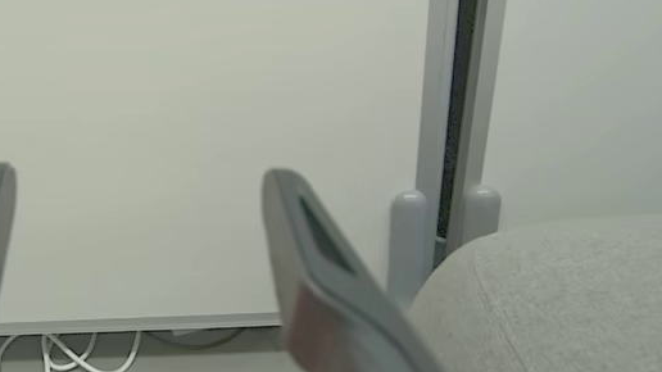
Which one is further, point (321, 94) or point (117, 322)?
point (117, 322)

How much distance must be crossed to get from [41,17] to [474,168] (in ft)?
1.668

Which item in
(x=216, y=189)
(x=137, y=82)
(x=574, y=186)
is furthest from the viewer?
(x=574, y=186)

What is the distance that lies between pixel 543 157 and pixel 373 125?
19.6 cm

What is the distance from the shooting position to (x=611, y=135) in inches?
31.17

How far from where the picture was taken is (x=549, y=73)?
0.744 meters

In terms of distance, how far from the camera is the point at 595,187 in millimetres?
821

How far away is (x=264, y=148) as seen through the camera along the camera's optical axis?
2.346 feet

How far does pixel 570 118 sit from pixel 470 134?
0.347 ft

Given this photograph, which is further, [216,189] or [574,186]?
[574,186]

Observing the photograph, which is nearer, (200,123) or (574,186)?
(200,123)

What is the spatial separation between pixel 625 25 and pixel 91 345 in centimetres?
74.0

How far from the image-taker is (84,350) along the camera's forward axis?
0.832m

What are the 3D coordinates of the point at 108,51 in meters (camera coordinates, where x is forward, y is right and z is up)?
(0.628, -0.230, 0.142)

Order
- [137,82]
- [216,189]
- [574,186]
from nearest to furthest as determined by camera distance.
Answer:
1. [137,82]
2. [216,189]
3. [574,186]

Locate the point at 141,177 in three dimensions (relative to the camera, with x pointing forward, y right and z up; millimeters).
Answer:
(700, -214, 8)

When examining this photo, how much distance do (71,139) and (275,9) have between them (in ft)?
0.869

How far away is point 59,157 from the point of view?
66.8 centimetres

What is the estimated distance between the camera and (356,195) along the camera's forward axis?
0.766 meters

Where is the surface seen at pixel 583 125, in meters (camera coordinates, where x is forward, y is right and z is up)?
(0.781, 0.265, 0.068)

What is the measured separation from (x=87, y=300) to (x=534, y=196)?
21.53 inches

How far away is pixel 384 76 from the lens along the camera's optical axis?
2.319 ft

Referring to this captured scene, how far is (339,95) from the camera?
70.7 cm
